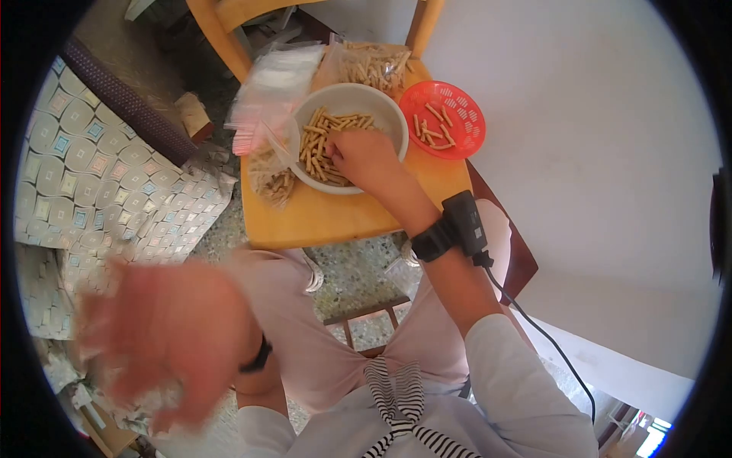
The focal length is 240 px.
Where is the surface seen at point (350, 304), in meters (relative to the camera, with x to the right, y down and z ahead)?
(-0.078, 0.274, 0.807)

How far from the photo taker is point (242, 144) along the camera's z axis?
0.368 metres

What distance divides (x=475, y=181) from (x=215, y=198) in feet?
2.784

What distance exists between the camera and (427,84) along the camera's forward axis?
0.379 metres

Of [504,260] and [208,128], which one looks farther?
[208,128]

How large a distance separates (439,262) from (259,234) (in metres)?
0.307

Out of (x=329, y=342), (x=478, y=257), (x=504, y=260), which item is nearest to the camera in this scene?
(x=478, y=257)

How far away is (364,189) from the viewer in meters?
0.294

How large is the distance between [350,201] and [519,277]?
0.631 m

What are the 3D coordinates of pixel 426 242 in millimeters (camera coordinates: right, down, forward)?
(64, 17, 268)

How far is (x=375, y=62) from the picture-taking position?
1.117 feet

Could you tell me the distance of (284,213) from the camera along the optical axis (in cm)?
38.0

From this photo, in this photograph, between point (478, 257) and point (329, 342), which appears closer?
point (478, 257)

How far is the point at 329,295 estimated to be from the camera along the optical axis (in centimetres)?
80.7

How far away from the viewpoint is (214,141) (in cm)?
68.7

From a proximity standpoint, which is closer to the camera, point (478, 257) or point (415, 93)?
point (478, 257)

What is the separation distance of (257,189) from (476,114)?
420 mm

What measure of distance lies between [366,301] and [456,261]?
0.601 m

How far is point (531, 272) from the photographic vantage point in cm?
68.3

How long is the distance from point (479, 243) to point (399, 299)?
617mm

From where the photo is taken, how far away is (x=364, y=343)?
80.3 centimetres

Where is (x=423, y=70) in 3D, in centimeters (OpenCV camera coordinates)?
(11.5, -35.2, 43.4)

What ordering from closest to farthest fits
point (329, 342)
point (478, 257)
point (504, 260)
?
1. point (478, 257)
2. point (504, 260)
3. point (329, 342)
